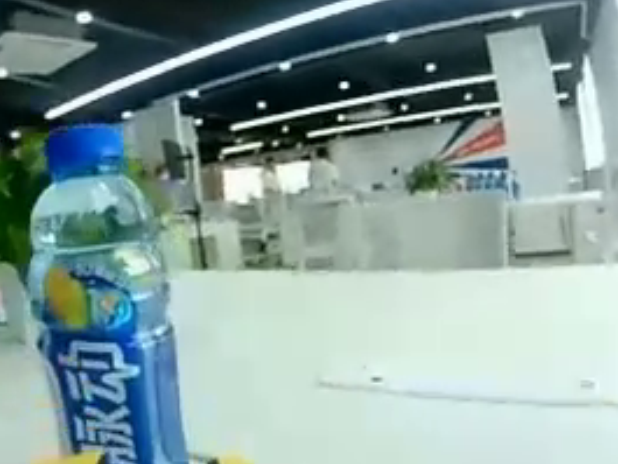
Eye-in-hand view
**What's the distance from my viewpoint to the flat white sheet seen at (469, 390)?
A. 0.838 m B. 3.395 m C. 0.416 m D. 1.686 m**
C.

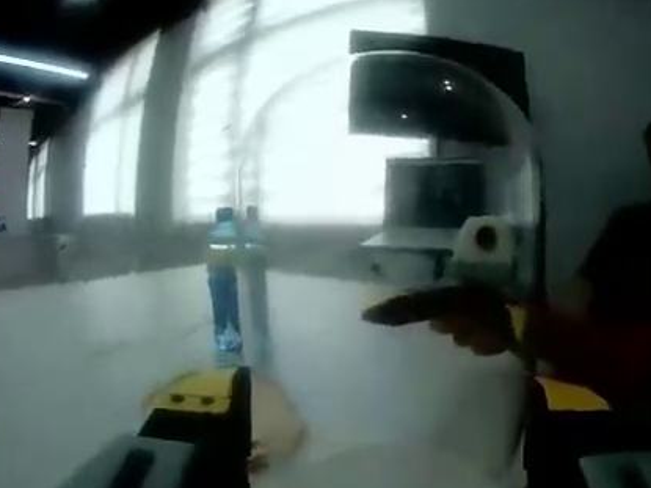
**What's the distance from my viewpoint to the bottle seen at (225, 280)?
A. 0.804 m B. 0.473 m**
B.

